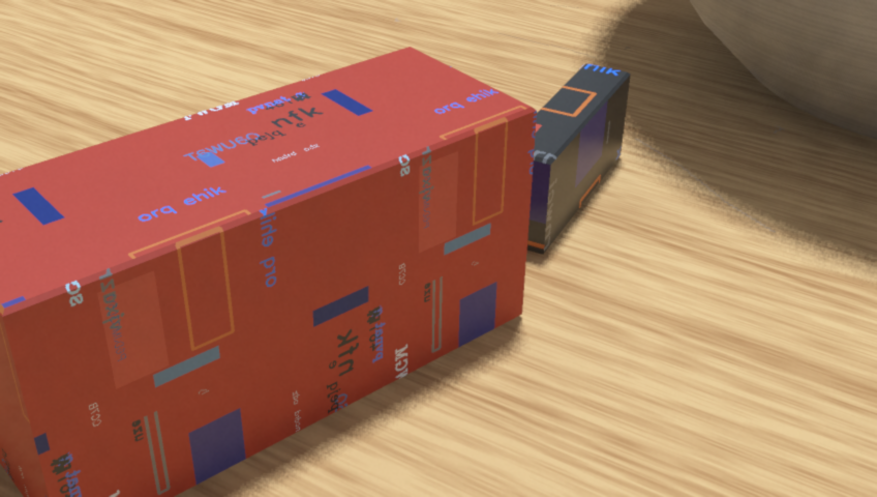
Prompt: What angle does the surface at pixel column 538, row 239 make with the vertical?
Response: Approximately 0°.

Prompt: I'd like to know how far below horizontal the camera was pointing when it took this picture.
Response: Approximately 33°.

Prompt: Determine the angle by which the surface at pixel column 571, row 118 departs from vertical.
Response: Approximately 90°.

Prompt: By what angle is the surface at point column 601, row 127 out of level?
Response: Approximately 90°.

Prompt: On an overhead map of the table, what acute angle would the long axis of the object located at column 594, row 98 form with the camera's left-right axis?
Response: Approximately 63°.

